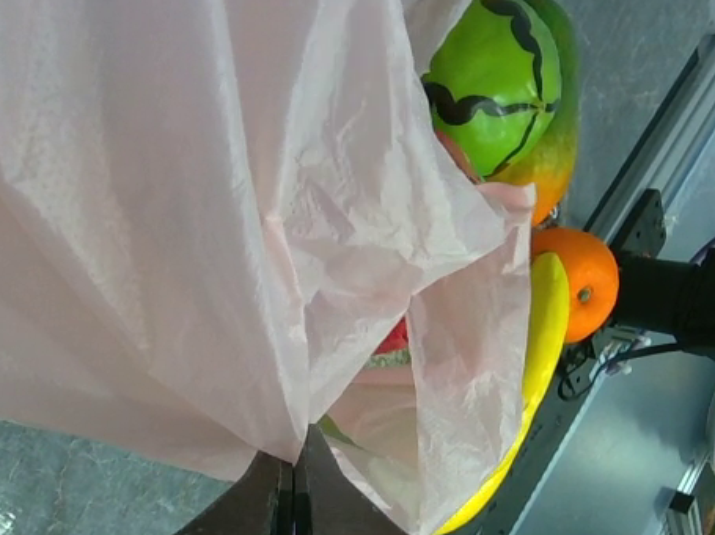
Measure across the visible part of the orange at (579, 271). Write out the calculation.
Physical span ~ 6.8 cm
Opposite edges: (562, 228), (600, 324)
Apparent span = sqrt((600 - 562)**2 + (324 - 228)**2) = 103 px
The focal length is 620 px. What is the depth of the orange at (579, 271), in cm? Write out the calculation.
Depth = focal length * physical span / apparent span = 620 * 6.8 / 103 = 40.9 cm
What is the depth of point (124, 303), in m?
0.14
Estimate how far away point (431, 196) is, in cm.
15.0
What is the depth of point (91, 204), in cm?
13.6
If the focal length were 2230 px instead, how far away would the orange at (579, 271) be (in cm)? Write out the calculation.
Depth = focal length * physical span / apparent span = 2230 * 6.8 / 103 = 147.2 cm
